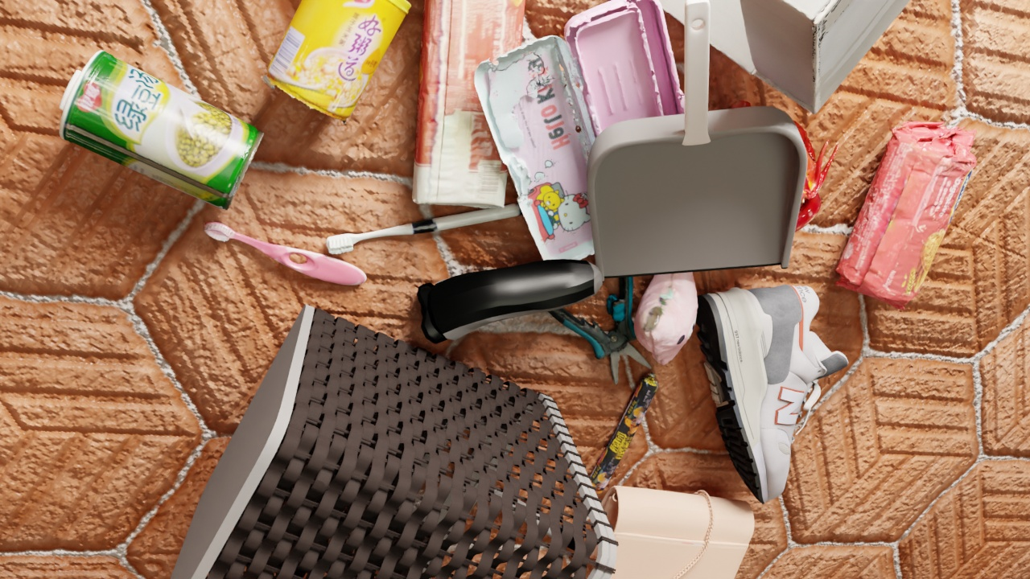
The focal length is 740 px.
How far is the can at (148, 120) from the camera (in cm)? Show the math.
Edges: (66, 87), (244, 172)
True size ~ 14.2 cm
Size in the image = sqrt((244 - 66)**2 + (172 - 87)**2) = 197 px
Distance from the camera = focal length * true size / size in the image = 740 * 14.2 / 197 = 53.3 cm
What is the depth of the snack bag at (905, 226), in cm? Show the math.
Edges: (942, 122), (869, 296)
True size ~ 17.5 cm
Size in the image = sqrt((942 - 869)**2 + (296 - 122)**2) = 189 px
Distance from the camera = focal length * true size / size in the image = 740 * 17.5 / 189 = 68.5 cm
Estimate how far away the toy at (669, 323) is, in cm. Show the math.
Edges: (682, 272), (659, 364)
True size ~ 8.7 cm
Size in the image = sqrt((682 - 659)**2 + (364 - 272)**2) = 95 px
Distance from the camera = focal length * true size / size in the image = 740 * 8.7 / 95 = 67.8 cm
